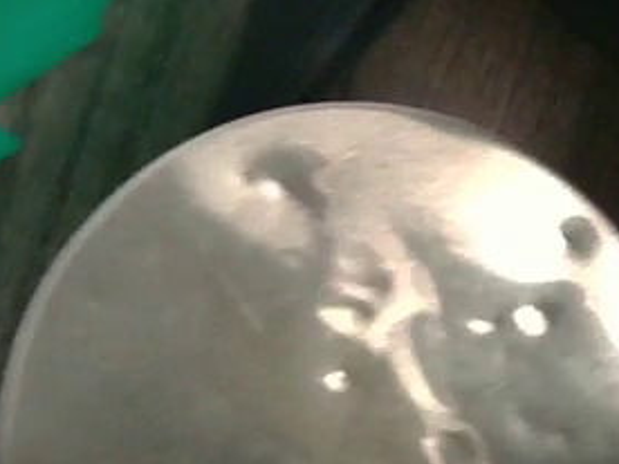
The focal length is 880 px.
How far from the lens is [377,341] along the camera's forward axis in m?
0.106

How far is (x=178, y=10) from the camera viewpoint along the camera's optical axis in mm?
172

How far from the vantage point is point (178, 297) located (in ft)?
0.346

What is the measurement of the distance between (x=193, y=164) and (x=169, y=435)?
3.2 cm

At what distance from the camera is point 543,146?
0.571ft

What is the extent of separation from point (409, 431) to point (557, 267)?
27 mm

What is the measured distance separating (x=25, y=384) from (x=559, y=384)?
0.207 feet

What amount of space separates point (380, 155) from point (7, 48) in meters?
0.070

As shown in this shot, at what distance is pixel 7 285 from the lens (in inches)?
6.63

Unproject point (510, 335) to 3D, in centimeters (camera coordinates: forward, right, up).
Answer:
(10.7, 2.4, -1.3)

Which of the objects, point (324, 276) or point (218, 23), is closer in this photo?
point (324, 276)

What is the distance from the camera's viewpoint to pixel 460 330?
0.349 ft

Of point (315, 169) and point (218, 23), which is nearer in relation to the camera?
point (315, 169)

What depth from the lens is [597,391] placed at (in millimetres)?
106

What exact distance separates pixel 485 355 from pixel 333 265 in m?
0.021

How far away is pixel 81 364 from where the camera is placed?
0.341ft

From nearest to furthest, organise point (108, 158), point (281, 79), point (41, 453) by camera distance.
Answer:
point (41, 453) → point (281, 79) → point (108, 158)

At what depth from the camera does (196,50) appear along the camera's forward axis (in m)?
0.172

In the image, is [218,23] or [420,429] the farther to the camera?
[218,23]

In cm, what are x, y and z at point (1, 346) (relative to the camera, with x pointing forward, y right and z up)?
(16.8, -5.8, -2.1)

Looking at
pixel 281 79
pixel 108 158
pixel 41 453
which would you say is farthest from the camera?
pixel 108 158

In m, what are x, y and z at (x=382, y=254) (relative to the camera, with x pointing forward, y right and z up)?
(0.107, 0.009, -0.003)

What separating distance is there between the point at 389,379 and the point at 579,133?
0.090 m
